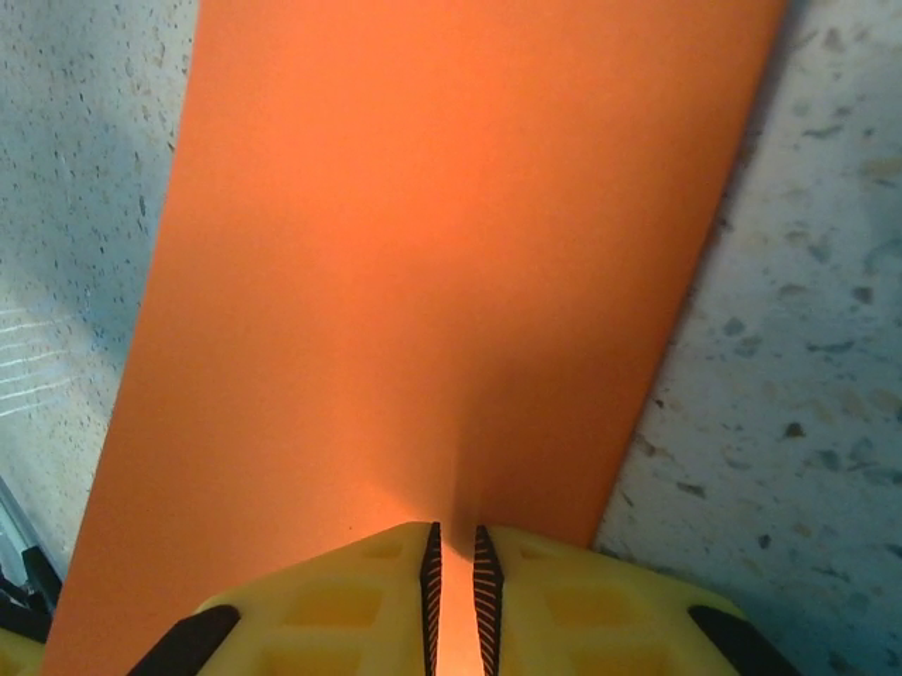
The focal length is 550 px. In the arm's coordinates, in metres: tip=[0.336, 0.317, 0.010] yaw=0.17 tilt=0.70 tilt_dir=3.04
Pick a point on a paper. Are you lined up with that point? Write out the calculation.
Paper: pixel (451, 240)
Where the gripper would land if lowered vertically: (464, 545)
Error right in the picture ≈ -0.002 m
Error up in the picture ≈ 0.051 m
Picture right, in the arm's axes = (cos(yaw), sin(yaw)) = (cos(0.17), sin(0.17)) = (0.986, 0.169)
Picture up, in the arm's axes = (-sin(yaw), cos(yaw)) = (-0.169, 0.986)
Move = error right * picture right + error up * picture up = -0.002 * (0.986, 0.169) + 0.051 * (-0.169, 0.986) = (-0.011, 0.050) m
Goal = tip + move = (0.336, 0.317) + (-0.011, 0.050) = (0.325, 0.367) m
Length of the move = sqrt((-0.011)^2 + 0.050^2) = 0.051 m
Lined up (within 0.02 m)? 0.051 >= 0.02, so no
